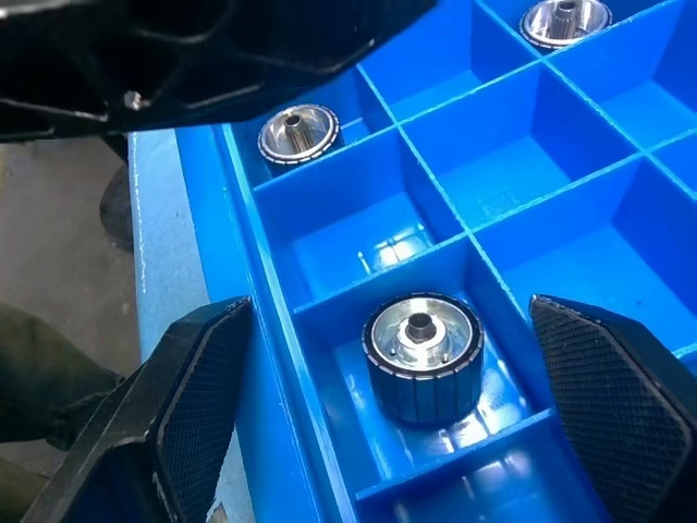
For this image, determine the depth of the roller seen at x=422, y=353.
A) 108 millimeters
B) 74 millimeters
A
For this image, determine the depth of the point at x=389, y=312.
A) 305 millimeters
B) 117 millimeters
C) 492 millimeters
D) 189 millimeters
B
For this image, determine the depth of the point at x=691, y=278.
A) 195 millimeters
B) 319 millimeters
C) 119 millimeters
D) 73 millimeters
C
For this image, determine the depth of the point at x=207, y=156.
A) 422 millimeters
B) 76 millimeters
C) 134 millimeters
D) 238 millimeters
C
For this image, determine the depth of the point at x=598, y=47.
A) 146 millimeters
B) 592 millimeters
C) 233 millimeters
D) 371 millimeters
A
For this image, determine the depth of the point at x=195, y=444.
A) 68 millimeters
B) 96 millimeters
A
What's the depth of the point at x=391, y=277 in this frame?
A) 119 millimeters
B) 241 millimeters
C) 491 millimeters
D) 998 millimeters
A
